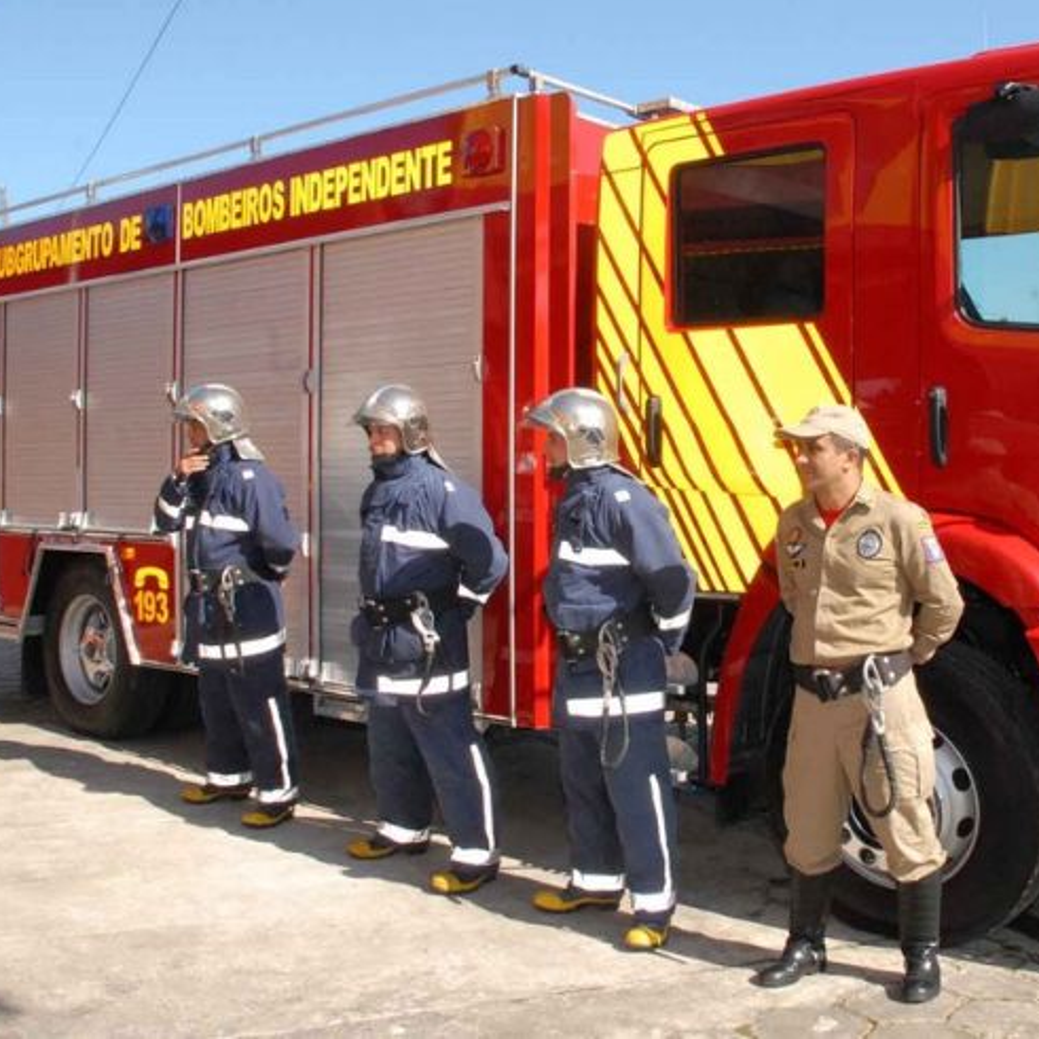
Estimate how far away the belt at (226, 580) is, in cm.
555.1
